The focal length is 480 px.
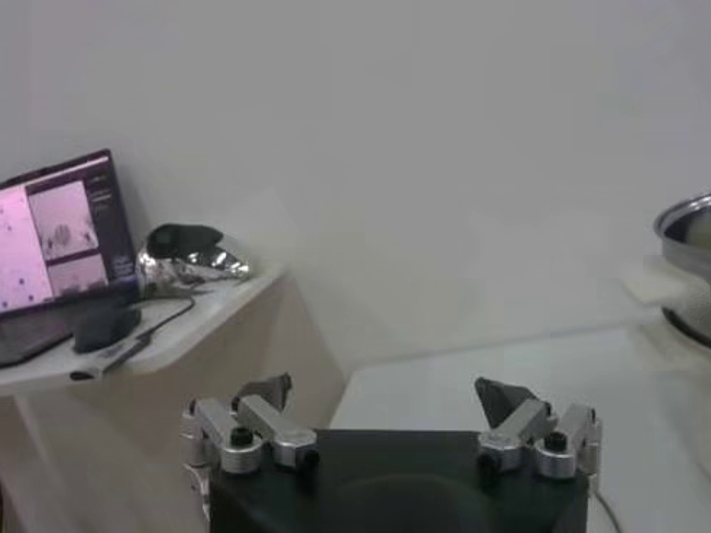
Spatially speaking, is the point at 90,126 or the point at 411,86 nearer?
the point at 411,86

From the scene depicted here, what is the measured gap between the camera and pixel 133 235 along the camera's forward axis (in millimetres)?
859

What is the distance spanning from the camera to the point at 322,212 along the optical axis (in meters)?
0.775

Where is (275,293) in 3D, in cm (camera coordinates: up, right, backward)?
(-4.6, -13.7, -82.7)

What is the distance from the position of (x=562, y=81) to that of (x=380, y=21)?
0.896 feet

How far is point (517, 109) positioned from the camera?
0.675 m

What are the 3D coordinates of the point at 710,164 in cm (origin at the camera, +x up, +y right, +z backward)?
(14.1, 49.0, -64.0)

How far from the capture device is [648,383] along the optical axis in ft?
1.834

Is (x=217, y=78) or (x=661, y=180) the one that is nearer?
(x=661, y=180)

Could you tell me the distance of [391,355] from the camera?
2.650 ft

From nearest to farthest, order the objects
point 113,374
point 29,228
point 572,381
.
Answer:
point 113,374 < point 572,381 < point 29,228

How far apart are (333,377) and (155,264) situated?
0.351 metres

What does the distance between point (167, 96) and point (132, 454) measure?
706mm

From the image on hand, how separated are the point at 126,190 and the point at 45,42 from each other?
272mm

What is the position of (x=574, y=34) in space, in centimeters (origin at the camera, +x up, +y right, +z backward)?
(31.6, 29.8, -63.8)

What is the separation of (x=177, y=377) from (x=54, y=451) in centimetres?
37.2

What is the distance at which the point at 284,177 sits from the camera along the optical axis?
77.5 cm

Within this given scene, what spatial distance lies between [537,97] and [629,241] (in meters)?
0.248

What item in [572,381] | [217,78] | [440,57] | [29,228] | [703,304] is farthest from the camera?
[29,228]

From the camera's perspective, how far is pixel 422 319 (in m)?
0.781

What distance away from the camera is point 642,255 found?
0.685m

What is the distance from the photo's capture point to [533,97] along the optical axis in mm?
668
